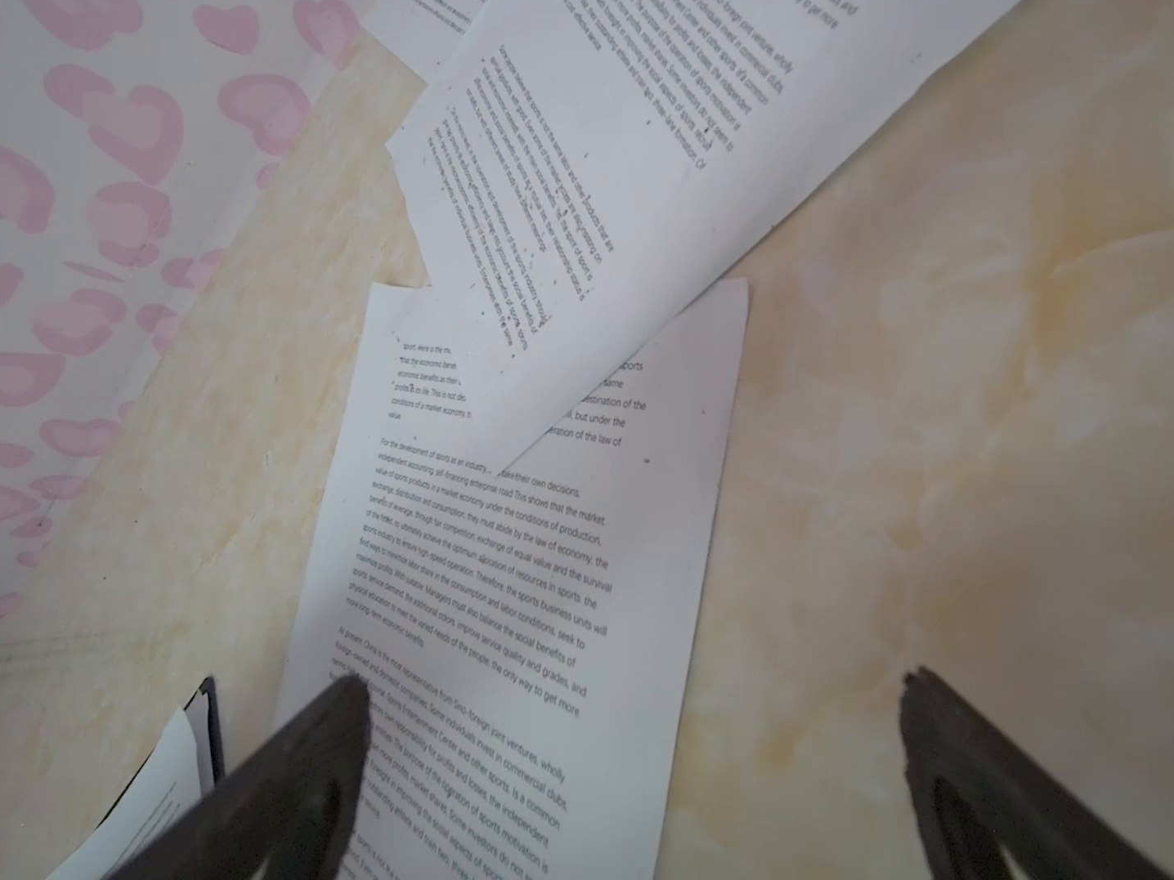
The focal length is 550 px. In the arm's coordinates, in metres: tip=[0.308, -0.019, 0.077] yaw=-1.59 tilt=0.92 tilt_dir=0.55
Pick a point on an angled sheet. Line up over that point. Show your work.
Angled sheet: at (530, 578)
Going straight down, the gripper lands at: (771, 649)
Offset right in the picture: about -0.089 m
Offset up in the picture: about 0.015 m
Picture right, in the arm's axes = (cos(yaw), sin(yaw)) = (cos(-1.59), sin(-1.59)) = (-0.019, -1.000)
Picture up, in the arm's axes = (-sin(yaw), cos(yaw)) = (1.000, -0.019)
Move = offset right * picture right + offset up * picture up = -0.089 * (-0.019, -1.000) + 0.015 * (1.000, -0.019) = (0.017, 0.089) m
Goal = tip + move = (0.308, -0.019) + (0.017, 0.089) = (0.325, 0.070) m
Distance to move = sqrt(0.017^2 + 0.089^2) = 0.091 m
Lined up already (within 0.02 m)? 0.091 >= 0.02, so no
